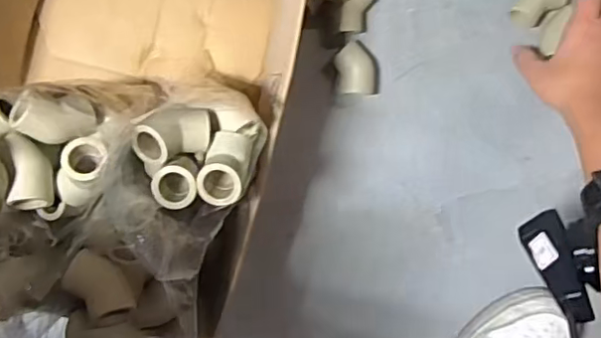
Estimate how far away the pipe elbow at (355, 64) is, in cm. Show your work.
Endpoints: (355, 39), (355, 95)
Real size ≈ 5.0 cm
Apparent size = 95 - 39 = 56 px
Focal length ≈ 580 px
Distance from the camera = focal length * real size / apparent size = 580 * 5.0 / 56 = 51.8 cm
